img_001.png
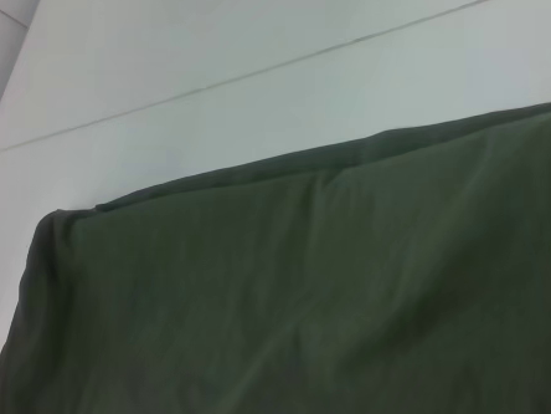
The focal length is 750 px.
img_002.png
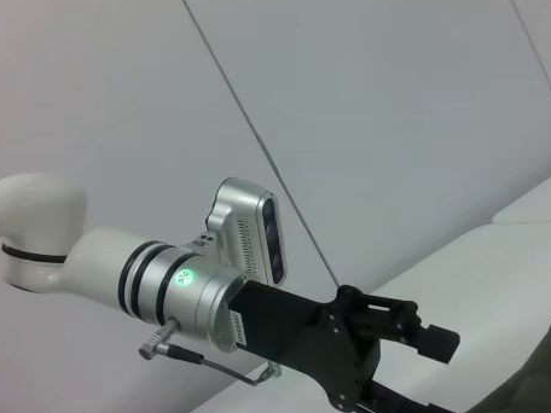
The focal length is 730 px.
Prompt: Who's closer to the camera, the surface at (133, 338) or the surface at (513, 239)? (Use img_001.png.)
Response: The surface at (513, 239)

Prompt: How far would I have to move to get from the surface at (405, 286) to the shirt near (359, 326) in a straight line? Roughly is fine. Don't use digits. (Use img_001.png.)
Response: Three centimetres

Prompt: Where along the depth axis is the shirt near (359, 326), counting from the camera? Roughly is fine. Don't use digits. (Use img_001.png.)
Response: Thirty-nine centimetres

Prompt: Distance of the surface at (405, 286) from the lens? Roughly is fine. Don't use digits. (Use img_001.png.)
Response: Thirty-eight centimetres

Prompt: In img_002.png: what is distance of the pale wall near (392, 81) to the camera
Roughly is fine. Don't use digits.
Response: Ninety-one centimetres

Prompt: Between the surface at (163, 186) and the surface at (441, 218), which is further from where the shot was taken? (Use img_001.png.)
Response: The surface at (163, 186)

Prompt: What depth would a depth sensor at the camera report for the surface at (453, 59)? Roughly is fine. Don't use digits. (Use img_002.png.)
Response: Ninety-three centimetres

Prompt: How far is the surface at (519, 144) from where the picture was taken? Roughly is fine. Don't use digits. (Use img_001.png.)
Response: Thirty-six centimetres

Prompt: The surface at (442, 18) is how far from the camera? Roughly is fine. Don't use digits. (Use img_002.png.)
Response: Ninety-three centimetres

